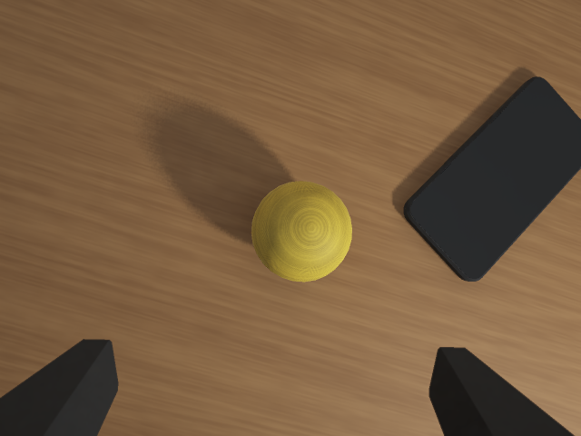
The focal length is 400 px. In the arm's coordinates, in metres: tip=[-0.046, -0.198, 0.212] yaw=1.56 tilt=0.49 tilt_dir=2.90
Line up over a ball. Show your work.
Ball: pixel (301, 231)
Spot straight below the gripper: (248, 299)
Offset right in the picture ≈ 0.023 m
Offset up in the picture ≈ 0.039 m
Picture right, in the arm's axes = (cos(yaw), sin(yaw)) = (cos(1.56), sin(1.56)) = (0.011, 1.000)
Picture up, in the arm's axes = (-sin(yaw), cos(yaw)) = (-1.000, 0.011)
Move = offset right * picture right + offset up * picture up = 0.023 * (0.011, 1.000) + 0.039 * (-1.000, 0.011) = (-0.039, 0.023) m
Goal = tip + move = (-0.046, -0.198) + (-0.039, 0.023) = (-0.085, -0.175) m
Distance to move = sqrt((-0.039)^2 + 0.023^2) = 0.045 m
Lined up before moving (within 0.02 m)? 0.045 >= 0.02, so no
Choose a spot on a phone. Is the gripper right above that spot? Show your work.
Phone: pixel (498, 180)
Spot straight below the gripper: (248, 299)
Offset right in the picture ≈ 0.165 m
Offset up in the picture ≈ 0.082 m
Picture right, in the arm's axes = (cos(yaw), sin(yaw)) = (cos(1.56), sin(1.56)) = (0.011, 1.000)
Picture up, in the arm's axes = (-sin(yaw), cos(yaw)) = (-1.000, 0.011)
Move = offset right * picture right + offset up * picture up = 0.165 * (0.011, 1.000) + 0.082 * (-1.000, 0.011) = (-0.080, 0.166) m
Goal = tip + move = (-0.046, -0.198) + (-0.080, 0.166) = (-0.126, -0.032) m
Distance to move = sqrt((-0.080)^2 + 0.166^2) = 0.184 m
Lined up (within 0.02 m)? 0.184 >= 0.02, so no
